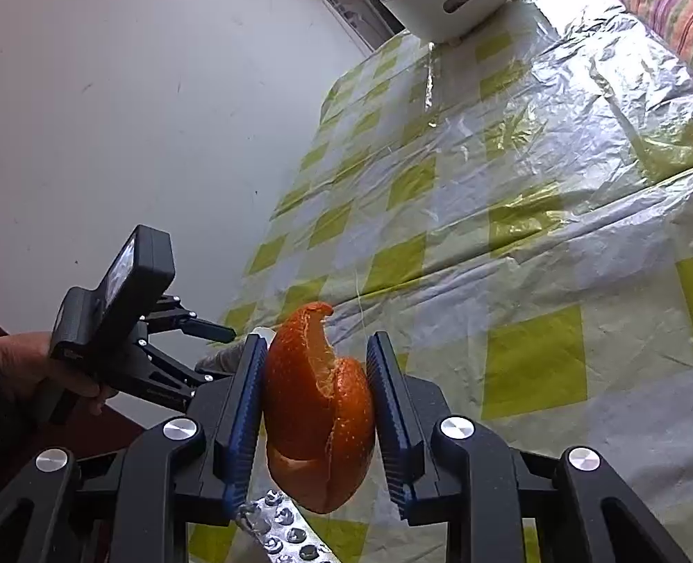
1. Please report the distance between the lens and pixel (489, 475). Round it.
About 7 cm.
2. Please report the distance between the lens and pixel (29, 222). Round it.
About 51 cm.
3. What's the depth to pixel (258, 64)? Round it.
About 98 cm.
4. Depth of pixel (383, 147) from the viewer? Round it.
About 51 cm.
